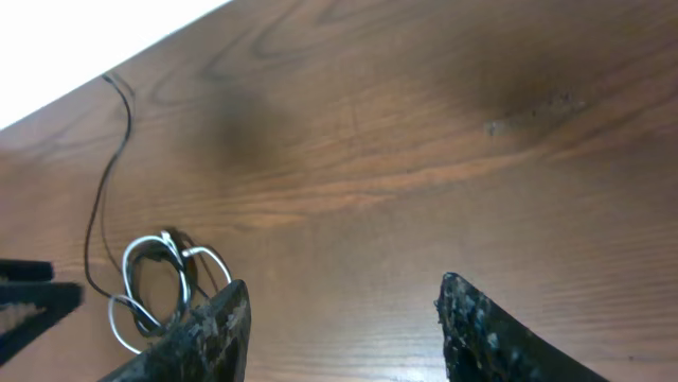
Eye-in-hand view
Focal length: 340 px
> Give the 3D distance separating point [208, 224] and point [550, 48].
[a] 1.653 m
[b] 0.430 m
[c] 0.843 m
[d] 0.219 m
[b]
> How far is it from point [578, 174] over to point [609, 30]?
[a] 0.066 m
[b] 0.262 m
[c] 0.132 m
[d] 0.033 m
[c]
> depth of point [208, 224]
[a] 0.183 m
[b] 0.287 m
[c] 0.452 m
[c]
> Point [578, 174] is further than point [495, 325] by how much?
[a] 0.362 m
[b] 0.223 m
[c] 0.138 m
[b]
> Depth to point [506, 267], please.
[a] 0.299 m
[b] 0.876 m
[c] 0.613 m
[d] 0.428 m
[a]
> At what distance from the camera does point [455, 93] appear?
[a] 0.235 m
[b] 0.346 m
[b]
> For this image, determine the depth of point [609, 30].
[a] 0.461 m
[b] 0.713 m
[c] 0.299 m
[c]
